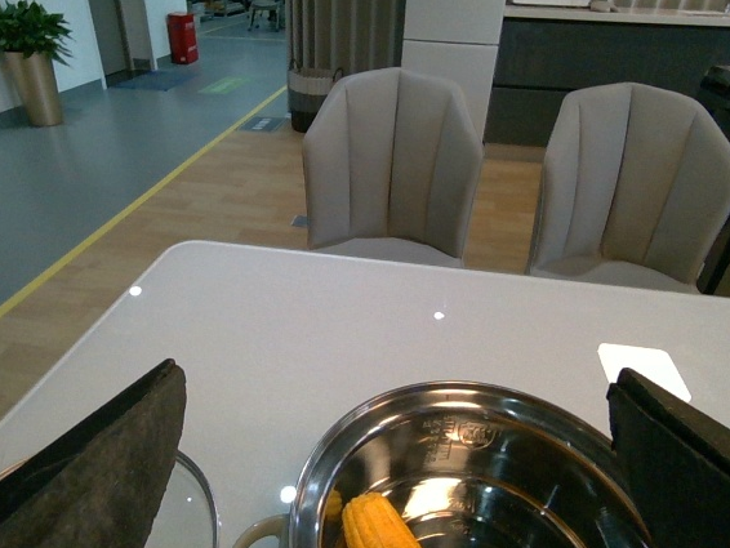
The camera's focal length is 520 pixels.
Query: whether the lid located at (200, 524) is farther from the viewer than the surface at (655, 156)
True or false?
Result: false
